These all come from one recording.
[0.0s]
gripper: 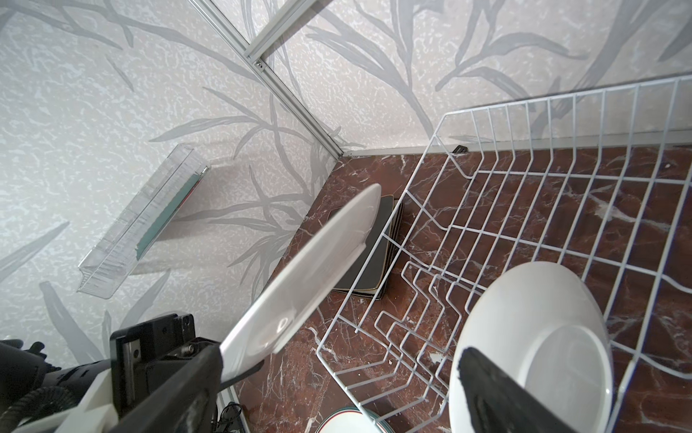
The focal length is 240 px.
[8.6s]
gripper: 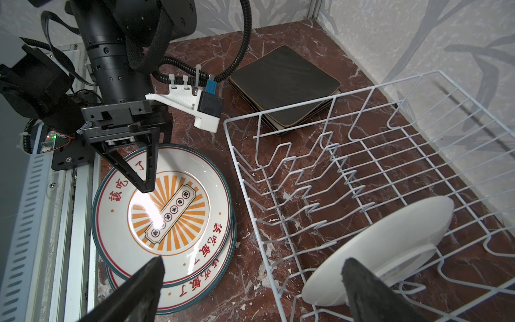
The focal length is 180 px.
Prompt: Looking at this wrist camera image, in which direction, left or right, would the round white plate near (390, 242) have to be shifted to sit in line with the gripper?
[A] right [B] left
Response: B

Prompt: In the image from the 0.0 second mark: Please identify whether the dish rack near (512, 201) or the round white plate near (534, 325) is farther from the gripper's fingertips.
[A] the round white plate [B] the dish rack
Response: B

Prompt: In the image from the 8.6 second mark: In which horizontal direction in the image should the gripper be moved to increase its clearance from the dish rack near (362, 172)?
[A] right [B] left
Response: B

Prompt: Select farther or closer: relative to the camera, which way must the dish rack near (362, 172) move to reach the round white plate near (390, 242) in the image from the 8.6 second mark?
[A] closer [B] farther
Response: A

